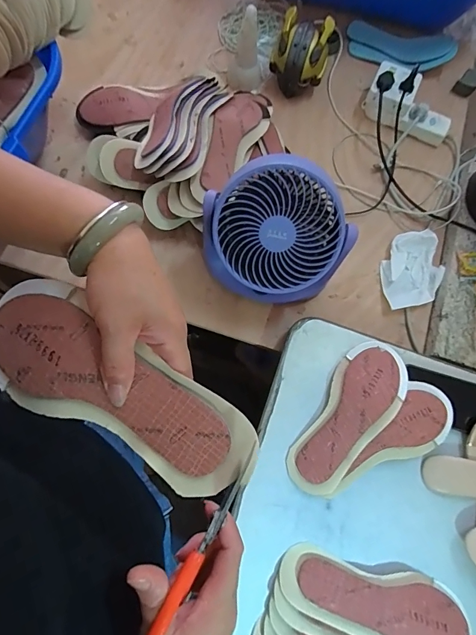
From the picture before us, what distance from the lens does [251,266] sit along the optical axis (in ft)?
1.754

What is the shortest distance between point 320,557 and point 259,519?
0.093 meters

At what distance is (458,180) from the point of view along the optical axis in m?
0.745

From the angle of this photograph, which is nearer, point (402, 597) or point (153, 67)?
point (402, 597)

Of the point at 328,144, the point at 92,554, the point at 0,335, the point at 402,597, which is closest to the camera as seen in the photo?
the point at 92,554

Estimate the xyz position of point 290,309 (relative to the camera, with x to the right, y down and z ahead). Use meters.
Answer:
(0.093, -0.015, 0.669)

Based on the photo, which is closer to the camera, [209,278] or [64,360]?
[64,360]

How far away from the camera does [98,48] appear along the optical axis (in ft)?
2.587

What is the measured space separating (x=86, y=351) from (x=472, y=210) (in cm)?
70.1

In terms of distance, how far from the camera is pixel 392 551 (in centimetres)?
52.5

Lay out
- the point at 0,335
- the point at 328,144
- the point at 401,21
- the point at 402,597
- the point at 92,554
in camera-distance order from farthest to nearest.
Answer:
the point at 401,21 > the point at 328,144 > the point at 402,597 > the point at 0,335 > the point at 92,554

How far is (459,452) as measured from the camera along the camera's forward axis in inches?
21.59

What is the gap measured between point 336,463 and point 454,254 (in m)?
0.426

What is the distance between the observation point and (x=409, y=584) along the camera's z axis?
0.490 meters

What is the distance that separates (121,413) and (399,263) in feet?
1.875

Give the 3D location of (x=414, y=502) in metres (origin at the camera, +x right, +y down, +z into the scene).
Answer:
(0.255, 0.268, 0.548)

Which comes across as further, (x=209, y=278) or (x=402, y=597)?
(x=209, y=278)

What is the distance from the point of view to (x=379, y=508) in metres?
0.542

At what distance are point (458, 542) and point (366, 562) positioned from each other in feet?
0.450

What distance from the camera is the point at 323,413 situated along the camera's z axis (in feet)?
1.821

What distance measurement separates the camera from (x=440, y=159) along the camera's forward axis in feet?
2.505

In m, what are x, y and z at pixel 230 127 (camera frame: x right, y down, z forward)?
(-0.013, -0.319, 0.642)

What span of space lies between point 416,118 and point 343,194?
0.696 ft
